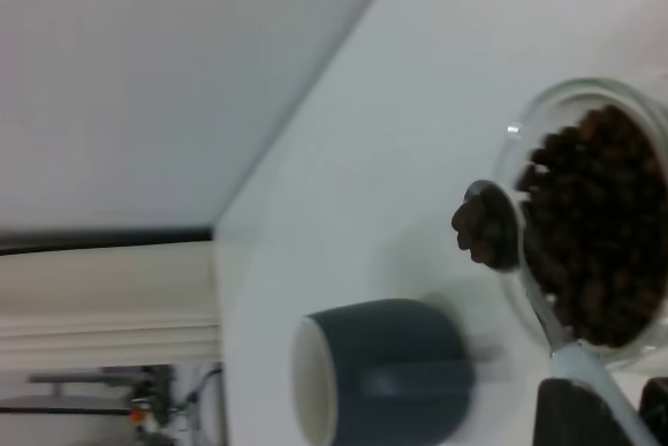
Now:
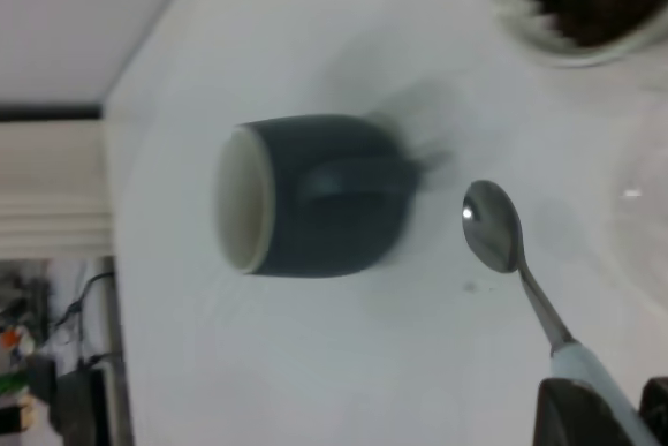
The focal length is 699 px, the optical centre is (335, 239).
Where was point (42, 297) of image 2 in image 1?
[164, 383]
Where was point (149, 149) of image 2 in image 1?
[251, 275]
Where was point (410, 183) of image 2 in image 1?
[463, 383]
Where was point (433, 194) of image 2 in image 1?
[490, 383]
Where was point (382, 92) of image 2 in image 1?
[444, 275]
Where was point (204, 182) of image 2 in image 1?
[296, 318]
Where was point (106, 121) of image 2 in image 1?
[216, 242]
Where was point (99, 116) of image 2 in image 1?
[211, 238]
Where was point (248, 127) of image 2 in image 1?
[313, 319]
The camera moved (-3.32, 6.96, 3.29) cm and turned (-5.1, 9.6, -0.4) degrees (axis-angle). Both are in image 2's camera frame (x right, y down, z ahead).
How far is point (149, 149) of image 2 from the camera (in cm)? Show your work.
In image 1: (251, 275)
Lens distortion: small
With the camera's turn undone = (251, 275) rotated by (5.1, -9.6, 0.4) degrees = (129, 212)
Disparity in y = 212 − 149 = 63 px
Pixels from centre = 212 − 239 = -27 px
Depth = (focal length × move down − pixels from centre × move ahead) / disparity = (699 × 6.96 − (-27) × 3.29) / 63 = (4865.04 − (-88.83)) / 63 = 4953.87 / 63 = 78.6 cm
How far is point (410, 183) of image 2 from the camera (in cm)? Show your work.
In image 1: (463, 383)
Lens distortion: small
With the camera's turn undone = (463, 383) rotated by (5.1, -9.6, 0.4) degrees = (343, 318)
Disparity in y = 318 − 183 = 135 px
Pixels from centre = 318 − 239 = 79 px
Depth = (focal length × move down − pixels from centre × move ahead) / disparity = (699 × 6.96 − 79 × 3.29) / 135 = (4865.04 − 259.91) / 135 = 4605.13 / 135 = 34.1 cm
